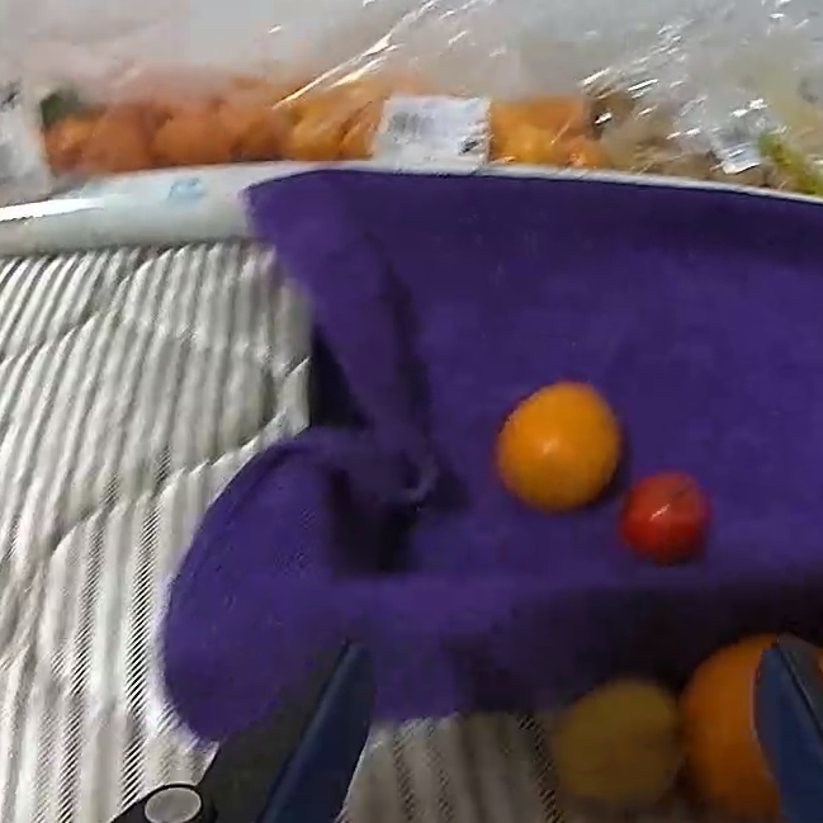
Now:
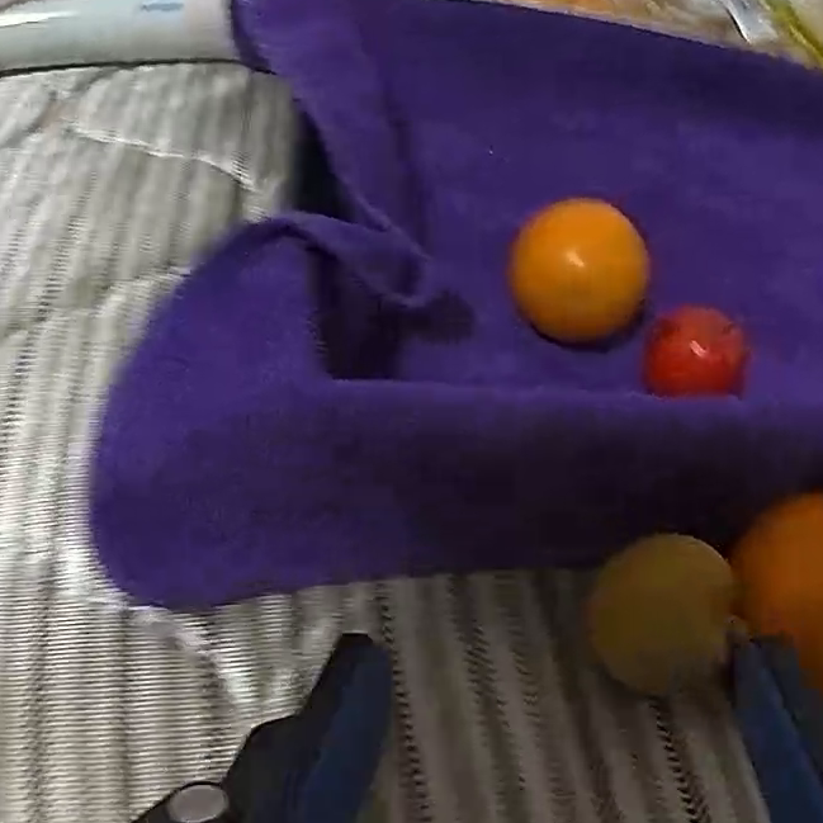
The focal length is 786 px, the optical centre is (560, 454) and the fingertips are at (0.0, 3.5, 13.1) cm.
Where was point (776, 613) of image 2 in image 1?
[720, 740]
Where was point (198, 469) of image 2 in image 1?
[245, 655]
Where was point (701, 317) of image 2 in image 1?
[672, 480]
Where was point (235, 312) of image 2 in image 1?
[261, 530]
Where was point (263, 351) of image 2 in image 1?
[287, 563]
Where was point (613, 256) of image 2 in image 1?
[588, 438]
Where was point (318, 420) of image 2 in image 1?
[336, 617]
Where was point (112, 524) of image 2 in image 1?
[183, 688]
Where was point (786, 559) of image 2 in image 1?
[729, 695]
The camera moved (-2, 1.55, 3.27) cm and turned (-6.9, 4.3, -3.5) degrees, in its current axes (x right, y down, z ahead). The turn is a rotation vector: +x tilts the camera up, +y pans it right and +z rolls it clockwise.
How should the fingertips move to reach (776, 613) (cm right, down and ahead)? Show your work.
Match in image 1: (720, 740)
Lens distortion: large, but it mostly cancels out here
Without the rotation = (720, 740) rotated by (6.9, -4.3, 3.5) degrees = (641, 641)
Parallax in x = 641 - 776 = -135 px
Pixels from centre = 641 - 560 = 81 px
Depth = (focal length × move right - pixels from centre × move ahead) / parallax = (786 × (-2) - 81 × 3.27) / (-135) = (-1572 - 264.87) / (-135) = -1836.87 / (-135) = 13.6 cm
Right of the camera ≈ 3.9 cm
Down from the camera ≈ 2.9 cm
Offset = (right, down, depth) - fingertips = (3.9, 2.9, 13.6) - (0.0, 3.5, 13.1) = (3.9, -0.6, 0.5) cm
Between the fingers? maybe
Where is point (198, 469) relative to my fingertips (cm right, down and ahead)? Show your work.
Match in image 1: (245, 655)
Lens distortion: too large to triangulate
Estimated depth ≈ 11.4 cm
Right of the camera ≈ -5.7 cm
Down from the camera ≈ 0.2 cm
Offset = (right, down, depth) - fingertips = (-5.7, 0.2, 11.4) - (0.0, 3.5, 13.1) = (-5.7, -3.3, -1.7) cm
Between the fingers? no
